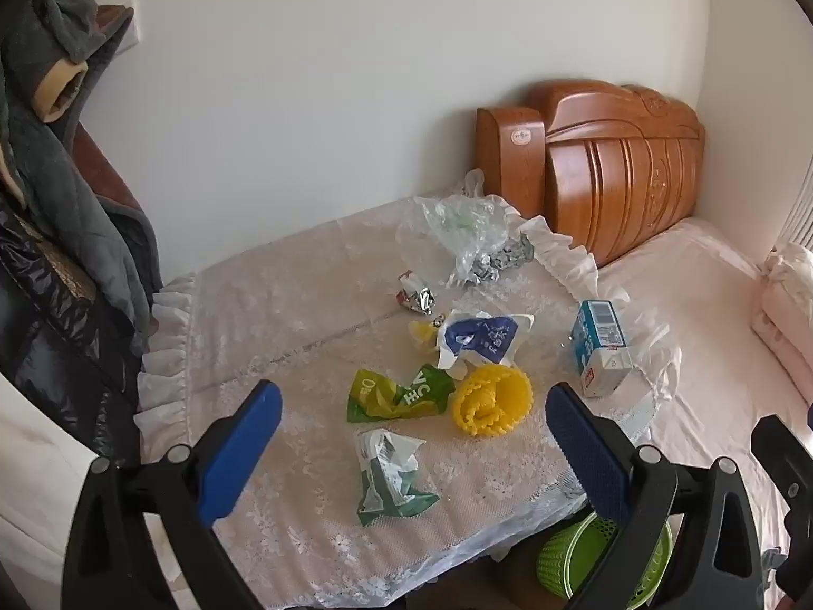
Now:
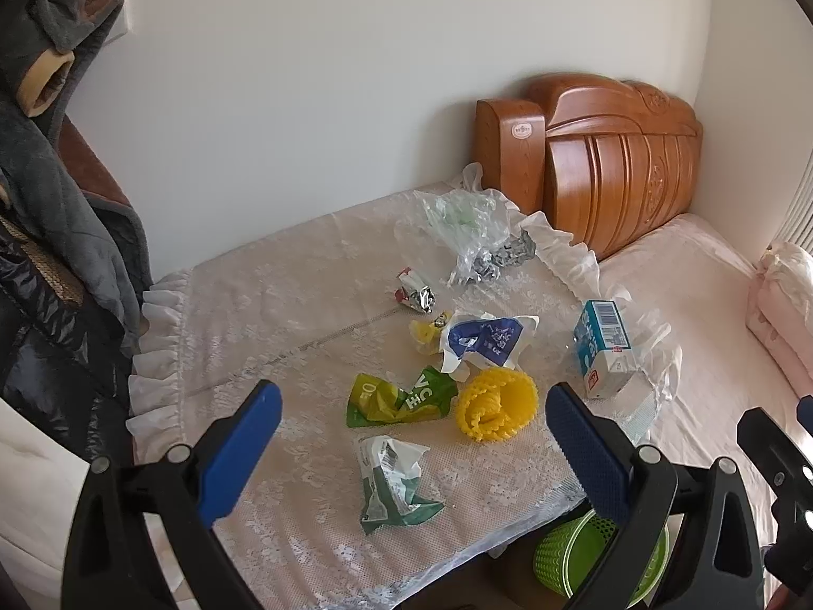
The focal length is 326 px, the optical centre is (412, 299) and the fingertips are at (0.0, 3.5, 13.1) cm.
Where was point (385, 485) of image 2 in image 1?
[381, 476]
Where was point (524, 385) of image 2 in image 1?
[518, 381]
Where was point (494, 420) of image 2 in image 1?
[489, 416]
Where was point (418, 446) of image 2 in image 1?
[415, 439]
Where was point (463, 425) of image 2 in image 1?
[458, 419]
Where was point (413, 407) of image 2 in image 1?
[410, 402]
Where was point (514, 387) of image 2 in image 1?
[508, 382]
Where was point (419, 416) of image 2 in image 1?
[417, 411]
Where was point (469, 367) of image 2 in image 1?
[466, 365]
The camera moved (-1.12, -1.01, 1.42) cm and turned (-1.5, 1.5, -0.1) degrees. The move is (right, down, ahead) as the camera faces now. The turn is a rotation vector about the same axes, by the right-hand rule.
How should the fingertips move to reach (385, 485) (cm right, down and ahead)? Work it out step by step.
Match in image 1: (381, 476)
Lens distortion: too large to triangulate
Depth by eye ≈ 24.7 cm
Right of the camera ≈ -2.4 cm
Down from the camera ≈ 16.1 cm
From the fingertips = (right, down, depth) − fingertips = (-2.4, 16.1, 24.7) − (0.0, 3.5, 13.1) = (-2.4, 12.6, 11.6) cm
Between the fingers? no
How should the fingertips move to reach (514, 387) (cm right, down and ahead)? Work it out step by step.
Match in image 1: (508, 382)
Lens distortion: small
Without the rotation = (508, 382) rotated by (1.5, -1.5, 0.1) degrees = (498, 373)
Parallax in x = 498 − 514 = -16 px
Pixels from centre = 498 − 412 = 86 px
Depth = (focal length × move right − pixels from centre × move ahead) ÷ parallax = (326 × (-1.12) − 86 × 1.42) ÷ (-16) = (-365.12 − 122.12) ÷ (-16) = -487.24 ÷ (-16) = 30.5 cm
Right of the camera ≈ 10.1 cm
Down from the camera ≈ 8.7 cm
From the fingertips = (right, down, depth) − fingertips = (10.1, 8.7, 30.5) − (0.0, 3.5, 13.1) = (10.1, 5.2, 17.4) cm
Between the fingers? no
